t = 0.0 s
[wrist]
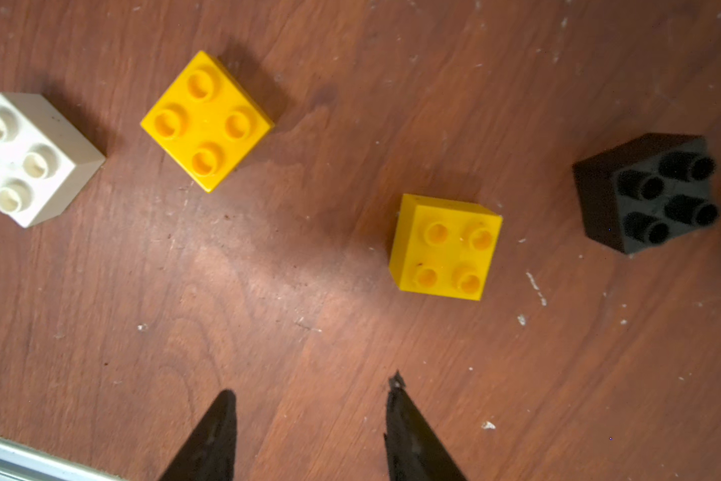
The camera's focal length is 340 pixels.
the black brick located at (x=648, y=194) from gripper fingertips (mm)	130
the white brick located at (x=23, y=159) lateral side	left
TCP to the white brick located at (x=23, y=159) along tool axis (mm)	43
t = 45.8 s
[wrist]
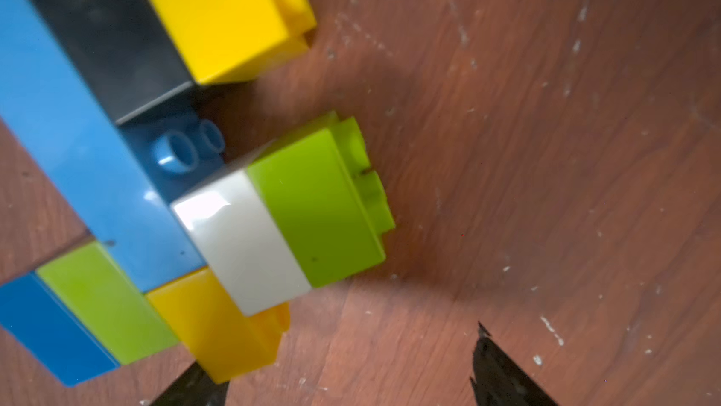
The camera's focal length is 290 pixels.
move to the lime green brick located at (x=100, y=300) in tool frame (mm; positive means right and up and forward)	[-69, 31, -7]
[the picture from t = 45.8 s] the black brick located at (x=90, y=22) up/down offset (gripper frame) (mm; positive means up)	91
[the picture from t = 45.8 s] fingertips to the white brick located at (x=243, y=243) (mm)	58
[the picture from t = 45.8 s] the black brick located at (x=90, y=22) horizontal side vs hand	left
